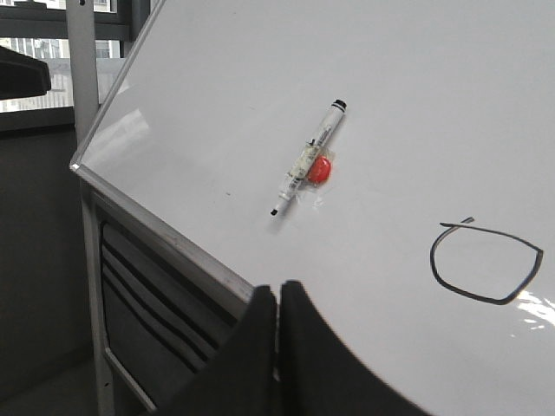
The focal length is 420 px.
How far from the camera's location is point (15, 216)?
970 millimetres

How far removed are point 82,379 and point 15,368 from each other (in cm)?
19.8

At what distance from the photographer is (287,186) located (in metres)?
0.446

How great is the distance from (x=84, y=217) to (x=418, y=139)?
60.7 cm

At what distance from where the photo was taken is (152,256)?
2.128 feet

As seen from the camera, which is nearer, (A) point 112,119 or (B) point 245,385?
(B) point 245,385

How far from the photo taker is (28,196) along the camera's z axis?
97.2 cm

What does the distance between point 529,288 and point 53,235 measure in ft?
3.424

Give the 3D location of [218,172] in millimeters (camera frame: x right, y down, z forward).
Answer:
(-76, -32, 520)

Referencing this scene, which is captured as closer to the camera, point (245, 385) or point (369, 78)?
point (245, 385)

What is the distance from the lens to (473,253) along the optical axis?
0.345 meters

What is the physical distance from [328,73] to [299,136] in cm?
7.6

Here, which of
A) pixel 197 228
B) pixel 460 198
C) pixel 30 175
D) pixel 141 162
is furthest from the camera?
pixel 30 175

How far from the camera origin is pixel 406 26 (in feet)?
1.411

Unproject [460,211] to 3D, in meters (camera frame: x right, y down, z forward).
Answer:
(0.150, 0.010, 0.359)

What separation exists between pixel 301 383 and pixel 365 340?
32.2 centimetres

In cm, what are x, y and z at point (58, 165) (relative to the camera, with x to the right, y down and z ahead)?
(-51.6, -7.8, 99.2)

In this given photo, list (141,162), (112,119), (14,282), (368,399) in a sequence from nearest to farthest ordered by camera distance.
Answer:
(368,399)
(141,162)
(112,119)
(14,282)

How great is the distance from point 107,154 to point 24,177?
423 mm

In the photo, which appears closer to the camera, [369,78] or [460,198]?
[460,198]

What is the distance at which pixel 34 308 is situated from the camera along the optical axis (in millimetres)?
1103

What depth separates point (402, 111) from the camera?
1.344 ft

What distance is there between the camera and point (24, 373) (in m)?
1.174
